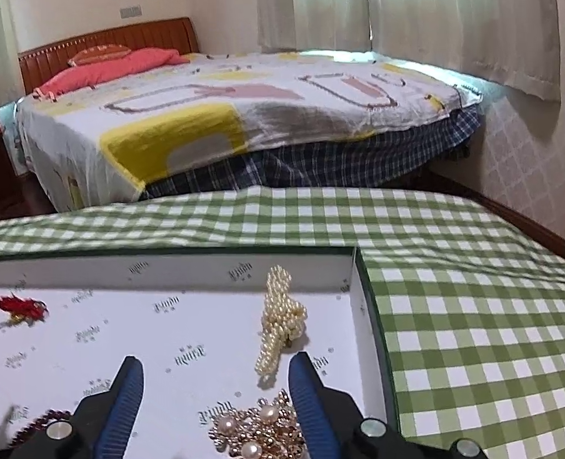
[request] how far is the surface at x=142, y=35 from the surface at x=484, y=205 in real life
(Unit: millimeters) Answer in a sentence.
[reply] It's about 2538 millimetres.
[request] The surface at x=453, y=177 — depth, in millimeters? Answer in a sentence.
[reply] It's 1501 millimetres away.
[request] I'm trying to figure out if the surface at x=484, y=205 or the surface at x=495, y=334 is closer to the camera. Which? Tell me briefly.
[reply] Going with the surface at x=495, y=334.
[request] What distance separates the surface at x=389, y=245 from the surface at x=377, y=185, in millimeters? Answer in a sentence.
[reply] They're about 611 millimetres apart.
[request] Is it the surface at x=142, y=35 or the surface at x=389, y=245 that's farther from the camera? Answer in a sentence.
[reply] The surface at x=142, y=35 is deeper.
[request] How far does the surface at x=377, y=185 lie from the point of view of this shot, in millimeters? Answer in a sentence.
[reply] That's 895 millimetres.
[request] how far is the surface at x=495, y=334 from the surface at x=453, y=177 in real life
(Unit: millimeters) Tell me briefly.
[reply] Close to 1502 millimetres.
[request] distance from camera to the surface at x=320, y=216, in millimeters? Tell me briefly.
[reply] About 371 millimetres.
